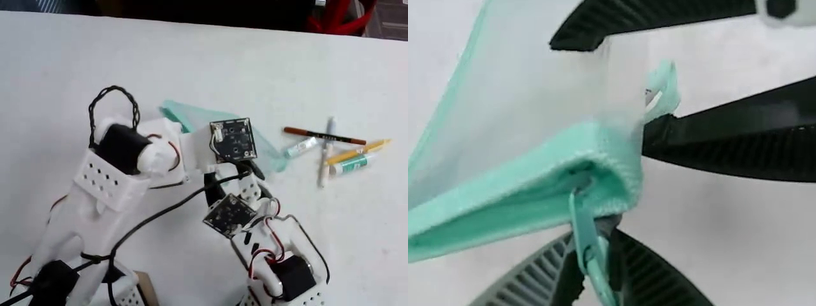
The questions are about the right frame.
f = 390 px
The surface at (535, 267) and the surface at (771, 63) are 21.3cm apart.
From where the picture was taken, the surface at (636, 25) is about 12.6cm away.
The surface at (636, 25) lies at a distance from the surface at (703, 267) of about 20.3cm.
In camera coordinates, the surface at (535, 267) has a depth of 11.0cm.
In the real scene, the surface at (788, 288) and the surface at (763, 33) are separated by 16.9cm, point to point.
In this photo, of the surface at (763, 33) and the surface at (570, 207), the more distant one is the surface at (763, 33).
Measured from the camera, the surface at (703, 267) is 27.8cm away.
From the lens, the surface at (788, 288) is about 26.0cm away.
